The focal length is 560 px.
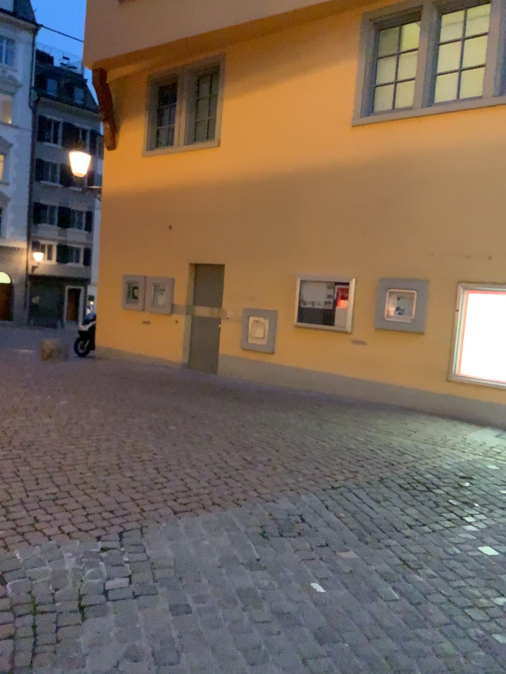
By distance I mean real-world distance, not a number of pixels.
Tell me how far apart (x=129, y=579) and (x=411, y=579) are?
141 centimetres

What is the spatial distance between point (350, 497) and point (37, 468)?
228cm

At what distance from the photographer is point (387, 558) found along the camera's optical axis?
3.10m

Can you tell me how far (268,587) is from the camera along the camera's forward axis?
2.70 m

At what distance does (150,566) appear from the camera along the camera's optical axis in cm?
282

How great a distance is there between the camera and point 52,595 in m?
2.50

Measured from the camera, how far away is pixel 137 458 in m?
4.57

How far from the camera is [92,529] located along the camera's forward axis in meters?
3.19

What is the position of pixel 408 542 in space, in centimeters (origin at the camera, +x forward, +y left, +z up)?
(333, -92, -126)

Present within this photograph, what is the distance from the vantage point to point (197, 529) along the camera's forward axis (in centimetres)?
330

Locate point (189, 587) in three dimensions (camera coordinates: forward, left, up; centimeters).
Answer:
(265, 29, -121)

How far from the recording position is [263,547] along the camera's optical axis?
3.12m

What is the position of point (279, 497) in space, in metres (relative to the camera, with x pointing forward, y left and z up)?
(3.94, -0.19, -1.17)

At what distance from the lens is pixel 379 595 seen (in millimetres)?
2693
